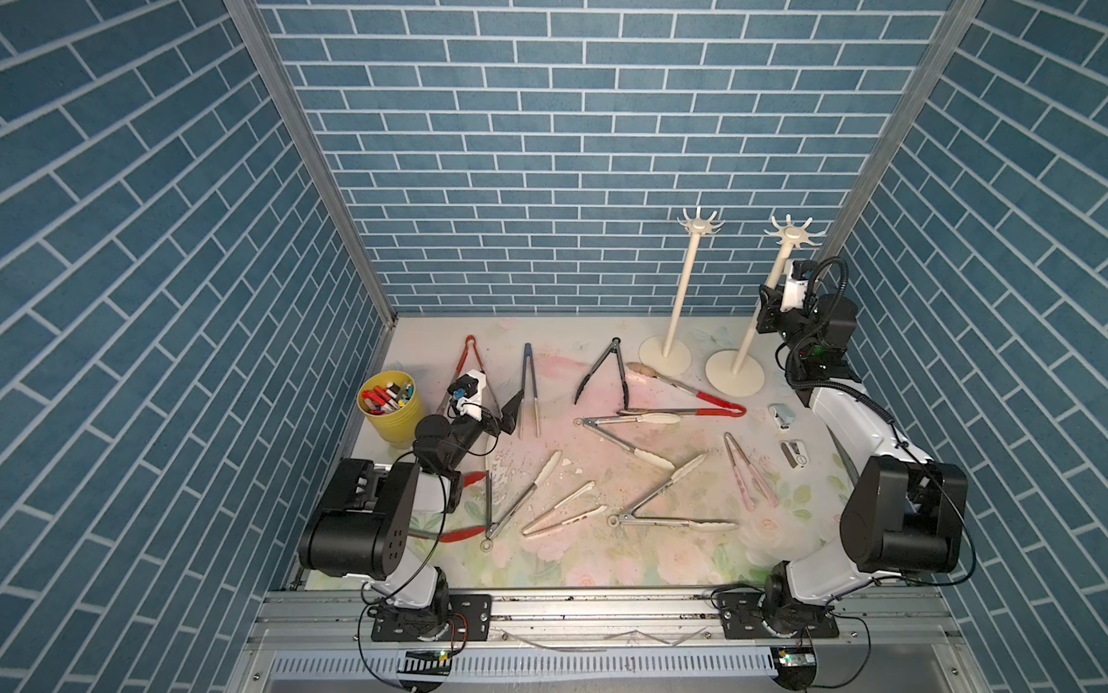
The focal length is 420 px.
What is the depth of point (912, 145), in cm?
84.9
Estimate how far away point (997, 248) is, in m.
0.669
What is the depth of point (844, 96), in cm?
83.1
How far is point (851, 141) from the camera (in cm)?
89.5
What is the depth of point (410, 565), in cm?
57.7
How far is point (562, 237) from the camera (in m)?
1.070
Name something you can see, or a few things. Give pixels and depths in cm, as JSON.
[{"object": "steel tongs cream tips", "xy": [651, 458], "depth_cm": 92.4}, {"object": "black tipped steel tongs", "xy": [614, 346], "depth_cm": 115.5}, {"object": "small white tongs", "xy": [530, 529], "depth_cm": 85.1}, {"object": "steel tongs white tips", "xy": [487, 546], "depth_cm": 83.0}, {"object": "aluminium base rail", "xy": [610, 637], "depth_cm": 73.6}, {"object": "steel tongs cream ends", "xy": [629, 517], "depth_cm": 84.9}]
